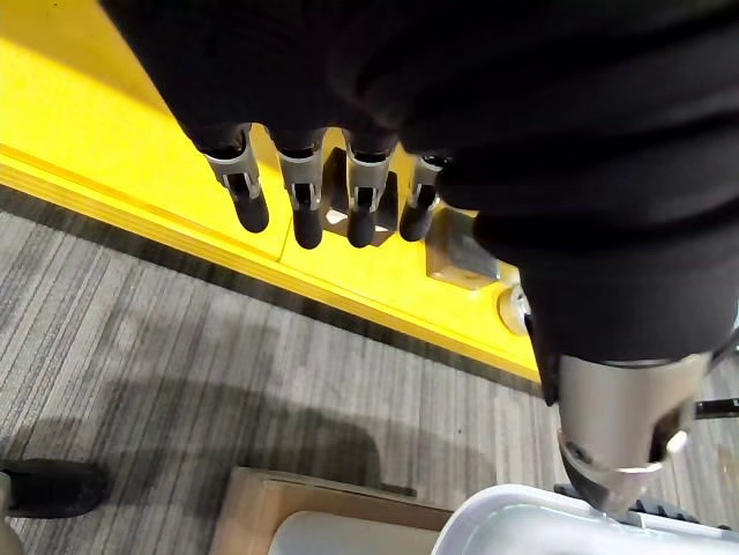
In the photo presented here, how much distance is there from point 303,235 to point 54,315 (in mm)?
494

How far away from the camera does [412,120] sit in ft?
0.203

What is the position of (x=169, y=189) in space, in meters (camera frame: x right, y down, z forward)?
(-0.230, -0.110, 0.387)

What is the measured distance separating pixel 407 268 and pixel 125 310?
41.4cm

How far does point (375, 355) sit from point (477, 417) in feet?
0.900

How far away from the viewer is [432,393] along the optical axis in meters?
0.718

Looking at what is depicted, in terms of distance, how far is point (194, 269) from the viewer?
57.1 centimetres

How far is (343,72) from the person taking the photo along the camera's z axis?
6.3cm

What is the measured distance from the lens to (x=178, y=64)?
2.69 inches

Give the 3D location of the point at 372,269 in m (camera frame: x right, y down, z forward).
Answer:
(-0.008, -0.027, 0.495)

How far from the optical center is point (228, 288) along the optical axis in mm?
587

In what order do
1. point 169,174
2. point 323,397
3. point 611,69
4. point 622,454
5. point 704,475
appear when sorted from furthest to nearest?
point 704,475 → point 323,397 → point 169,174 → point 622,454 → point 611,69

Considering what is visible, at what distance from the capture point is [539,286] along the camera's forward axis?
0.070m

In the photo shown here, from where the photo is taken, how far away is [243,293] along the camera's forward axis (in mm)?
596

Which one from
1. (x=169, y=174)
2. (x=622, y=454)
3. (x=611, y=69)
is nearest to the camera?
(x=611, y=69)

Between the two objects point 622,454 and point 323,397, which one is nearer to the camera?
point 622,454

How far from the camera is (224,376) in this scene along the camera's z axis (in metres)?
0.545

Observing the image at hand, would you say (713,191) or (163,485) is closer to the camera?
(713,191)

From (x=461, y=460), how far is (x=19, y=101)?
2.705 ft

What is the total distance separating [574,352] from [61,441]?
0.598m

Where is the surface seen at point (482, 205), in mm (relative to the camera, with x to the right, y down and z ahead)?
(20, -16, 67)

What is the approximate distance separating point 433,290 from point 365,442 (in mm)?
298

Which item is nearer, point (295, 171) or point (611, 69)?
point (611, 69)
